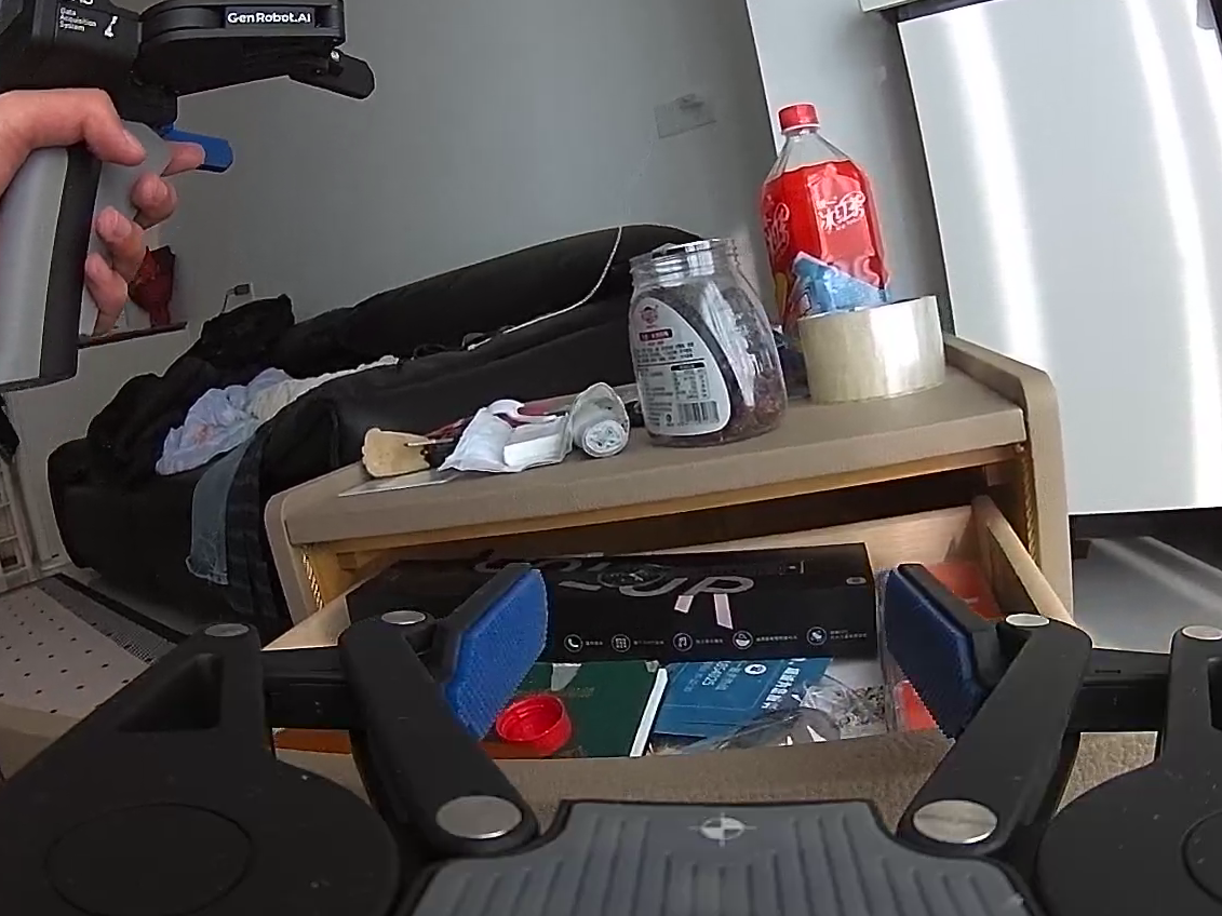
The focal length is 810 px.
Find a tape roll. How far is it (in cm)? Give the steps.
Location: (883, 352)
Edge pixels: (805, 364), (942, 341)
Size in the image = √((942 − 805)² + (364 − 341)²) = 139 px
Actual size ≈ 8.7 cm
Distance from the camera = focal length × actual size ÷ size in the image = 810 × 8.7 ÷ 139 = 50.7 cm
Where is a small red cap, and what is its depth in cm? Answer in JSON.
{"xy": [535, 723], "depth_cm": 30.6}
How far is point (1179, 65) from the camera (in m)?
0.870
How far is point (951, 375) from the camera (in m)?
0.501
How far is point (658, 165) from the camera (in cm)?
200.1
